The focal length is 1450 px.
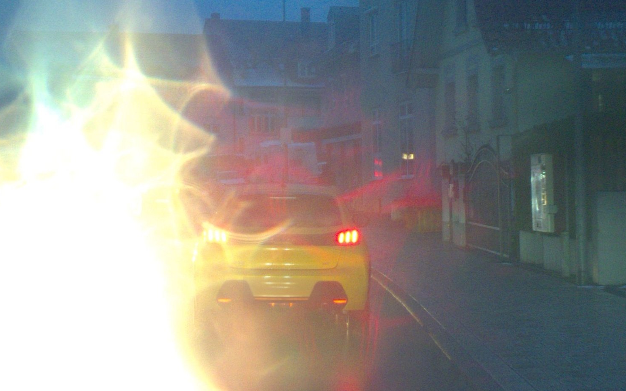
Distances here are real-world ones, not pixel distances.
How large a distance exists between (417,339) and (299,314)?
3.66ft

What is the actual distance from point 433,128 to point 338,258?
31.7m

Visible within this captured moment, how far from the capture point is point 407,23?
154ft

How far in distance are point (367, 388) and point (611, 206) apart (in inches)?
241

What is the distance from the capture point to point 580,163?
18.6m

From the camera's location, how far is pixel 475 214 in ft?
89.6

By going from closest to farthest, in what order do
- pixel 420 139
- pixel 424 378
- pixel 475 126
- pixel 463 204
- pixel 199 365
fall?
pixel 424 378, pixel 199 365, pixel 463 204, pixel 475 126, pixel 420 139

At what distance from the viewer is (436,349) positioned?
13.1 meters

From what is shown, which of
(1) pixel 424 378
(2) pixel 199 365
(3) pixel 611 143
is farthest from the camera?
(3) pixel 611 143

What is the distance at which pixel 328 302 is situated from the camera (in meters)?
13.1

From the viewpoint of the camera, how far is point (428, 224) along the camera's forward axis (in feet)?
110

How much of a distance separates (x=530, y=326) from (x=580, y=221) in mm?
4768

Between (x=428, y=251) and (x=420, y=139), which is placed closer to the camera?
(x=428, y=251)

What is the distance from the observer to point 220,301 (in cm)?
1310

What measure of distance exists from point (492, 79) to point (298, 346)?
20378 mm

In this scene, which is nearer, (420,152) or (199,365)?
(199,365)

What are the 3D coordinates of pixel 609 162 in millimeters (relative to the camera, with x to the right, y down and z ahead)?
(3718, -408, 18179)

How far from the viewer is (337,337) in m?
13.1

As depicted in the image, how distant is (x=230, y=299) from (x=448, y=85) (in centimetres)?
2481

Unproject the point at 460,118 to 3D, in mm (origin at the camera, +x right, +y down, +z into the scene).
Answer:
(3665, -1899, 36011)

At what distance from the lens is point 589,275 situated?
19.2 meters

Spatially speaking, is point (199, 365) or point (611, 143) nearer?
point (199, 365)

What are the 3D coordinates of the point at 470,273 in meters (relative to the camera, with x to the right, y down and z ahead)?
(2.27, 1.11, 20.89)
